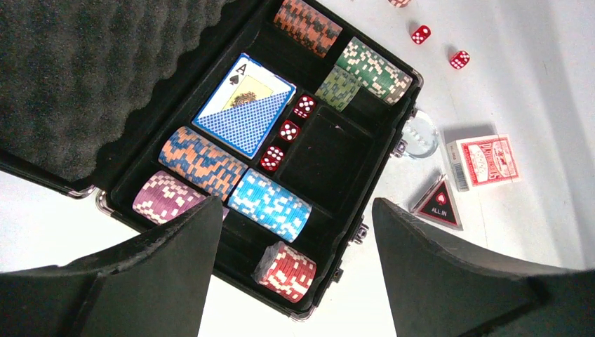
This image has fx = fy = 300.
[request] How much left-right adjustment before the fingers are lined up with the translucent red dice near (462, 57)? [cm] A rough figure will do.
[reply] 23 centimeters right
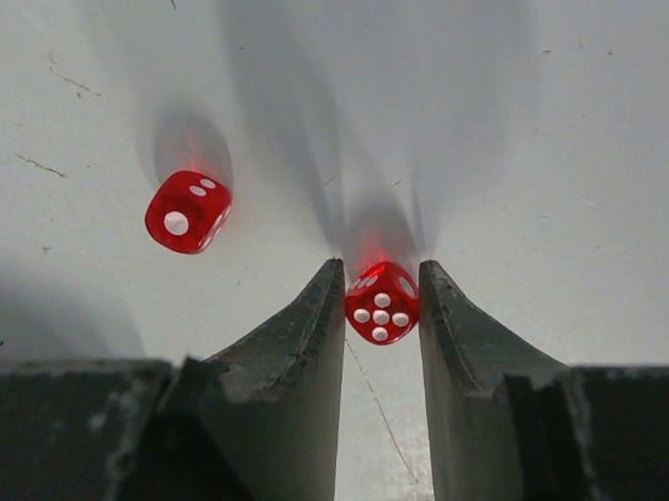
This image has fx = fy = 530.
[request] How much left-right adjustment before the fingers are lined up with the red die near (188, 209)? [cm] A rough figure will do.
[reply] 5 centimeters left
